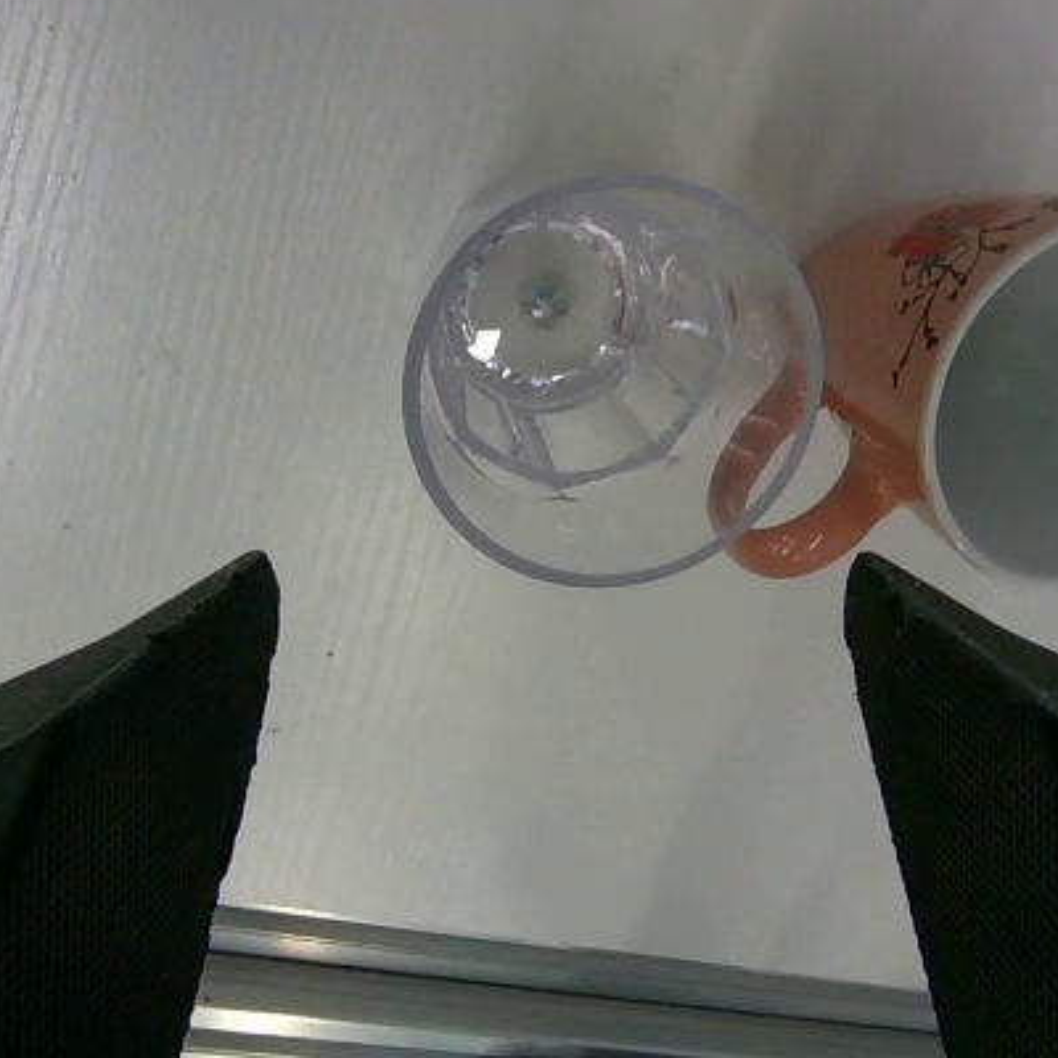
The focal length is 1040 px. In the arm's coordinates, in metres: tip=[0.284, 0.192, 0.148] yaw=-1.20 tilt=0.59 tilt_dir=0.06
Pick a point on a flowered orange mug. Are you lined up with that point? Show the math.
Flowered orange mug: at (1054, 363)
Going straight down, the gripper lands at: (458, 348)
Gap right in the image ≈ 0.149 m
Gap up in the image ≈ -0.002 m
Image right, in the arm's axes = (cos(yaw), sin(yaw)) = (cos(-1.20), sin(-1.20)) = (0.362, -0.932)
Image up, in the arm's axes = (-sin(yaw), cos(yaw)) = (0.932, 0.362)
Move = gap right · image right + gap up · image up = 0.149 · (0.362, -0.932) + (-0.002) · (0.932, 0.362) = (0.052, -0.140) m
New position = tip + move = (0.284, 0.192) + (0.052, -0.140) = (0.336, 0.052) m
Length of the move = √(0.052² + (-0.140)²) = 0.149 m
Lined up (within 0.02 m)? 0.149 ≥ 0.02, so no
